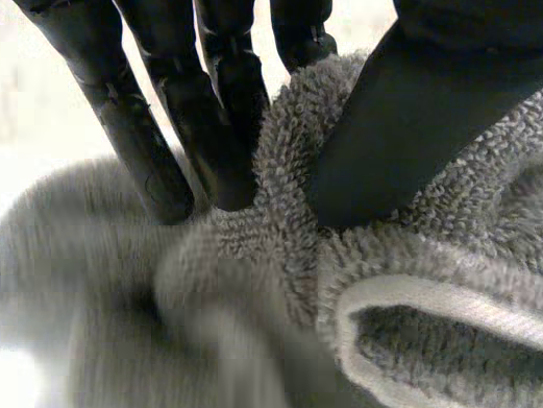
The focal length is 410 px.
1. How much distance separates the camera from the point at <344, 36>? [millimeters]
Around 749 millimeters.
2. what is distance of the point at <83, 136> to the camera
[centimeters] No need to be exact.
64 centimeters, roughly.
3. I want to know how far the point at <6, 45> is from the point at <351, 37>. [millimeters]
548 millimeters or so.
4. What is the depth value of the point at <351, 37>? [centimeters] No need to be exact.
75 centimeters from the camera.
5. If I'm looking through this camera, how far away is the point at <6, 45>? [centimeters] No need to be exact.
I'd say 56 centimeters.
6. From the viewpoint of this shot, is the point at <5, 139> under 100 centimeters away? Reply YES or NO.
YES
